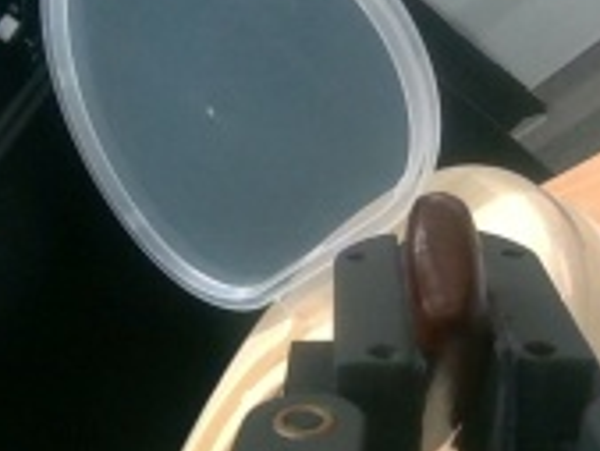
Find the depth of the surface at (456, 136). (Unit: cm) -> 192 centimetres.
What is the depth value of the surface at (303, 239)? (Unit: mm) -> 248 millimetres.
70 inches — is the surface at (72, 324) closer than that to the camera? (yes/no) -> Yes.
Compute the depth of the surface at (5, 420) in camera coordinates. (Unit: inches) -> 47 inches.
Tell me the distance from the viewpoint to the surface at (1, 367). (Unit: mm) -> 1215 millimetres.
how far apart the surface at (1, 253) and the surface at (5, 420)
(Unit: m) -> 0.27 metres.
